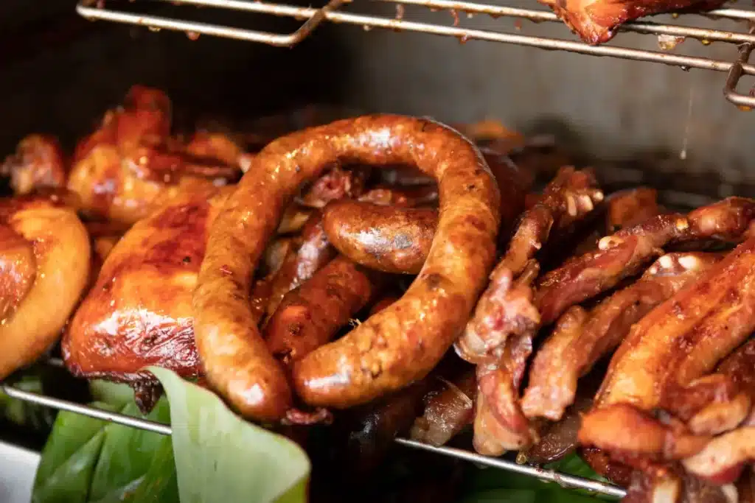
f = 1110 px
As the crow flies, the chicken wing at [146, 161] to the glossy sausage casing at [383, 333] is 32.0 centimeters.
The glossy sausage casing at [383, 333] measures 16.5 centimeters across.
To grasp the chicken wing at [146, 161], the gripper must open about 8.7 centimeters.
